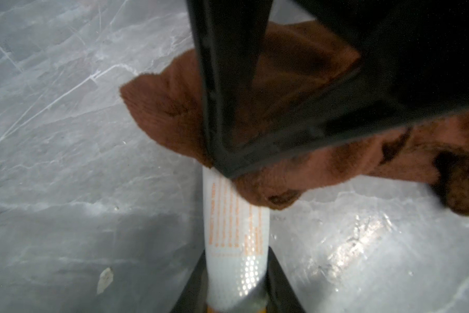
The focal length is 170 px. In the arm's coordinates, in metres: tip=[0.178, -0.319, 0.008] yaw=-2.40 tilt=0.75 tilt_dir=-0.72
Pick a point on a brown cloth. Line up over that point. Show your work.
Brown cloth: pixel (443, 152)
Where the gripper would land: (241, 255)
Gap right in the image ≈ 0.112 m
Gap up in the image ≈ 0.049 m
Image right, in the arm's axes = (cos(yaw), sin(yaw)) = (cos(-2.40), sin(-2.40)) = (-0.737, -0.675)
Image up, in the arm's axes = (-sin(yaw), cos(yaw)) = (0.675, -0.737)
Move = gap right · image right + gap up · image up = 0.112 · (-0.737, -0.675) + 0.049 · (0.675, -0.737) = (-0.049, -0.112) m
New position = tip + move = (0.178, -0.319) + (-0.049, -0.112) = (0.129, -0.431) m
Distance to move = √((-0.049)² + (-0.112)²) = 0.122 m
Already lined up (within 0.02 m)? 0.122 ≥ 0.02, so no
